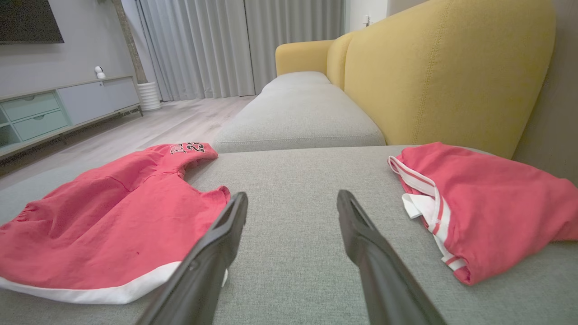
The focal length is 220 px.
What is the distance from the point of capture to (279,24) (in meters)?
3.225

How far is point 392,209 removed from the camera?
0.267 m

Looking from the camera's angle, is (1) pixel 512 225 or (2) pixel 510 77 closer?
(1) pixel 512 225

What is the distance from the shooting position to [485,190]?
25.3 centimetres

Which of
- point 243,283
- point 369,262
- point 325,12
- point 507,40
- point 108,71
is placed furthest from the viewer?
point 325,12

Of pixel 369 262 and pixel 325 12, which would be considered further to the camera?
pixel 325 12

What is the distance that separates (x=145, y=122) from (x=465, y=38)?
293.9 cm

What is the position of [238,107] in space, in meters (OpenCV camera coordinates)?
(-0.665, -0.946, 2.876)

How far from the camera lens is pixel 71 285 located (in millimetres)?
191

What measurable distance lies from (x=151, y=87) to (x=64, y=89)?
4.229ft

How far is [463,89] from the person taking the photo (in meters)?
0.506

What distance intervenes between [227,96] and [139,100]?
4.395ft

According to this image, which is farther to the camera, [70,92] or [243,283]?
[70,92]

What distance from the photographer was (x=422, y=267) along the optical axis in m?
0.200

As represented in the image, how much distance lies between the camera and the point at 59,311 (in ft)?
0.613

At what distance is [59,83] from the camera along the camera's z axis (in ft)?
6.751

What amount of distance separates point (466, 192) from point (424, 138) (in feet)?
1.258

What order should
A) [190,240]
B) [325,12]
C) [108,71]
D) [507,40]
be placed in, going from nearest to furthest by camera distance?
[190,240] → [507,40] → [108,71] → [325,12]

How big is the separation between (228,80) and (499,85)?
3.723 metres

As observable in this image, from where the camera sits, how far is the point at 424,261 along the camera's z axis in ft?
0.673

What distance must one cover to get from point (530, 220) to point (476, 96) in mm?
436

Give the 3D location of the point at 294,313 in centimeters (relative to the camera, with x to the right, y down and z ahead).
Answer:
(0.4, 10.6, 17.6)

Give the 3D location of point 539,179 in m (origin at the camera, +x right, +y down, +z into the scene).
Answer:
(0.326, -0.002, 0.274)
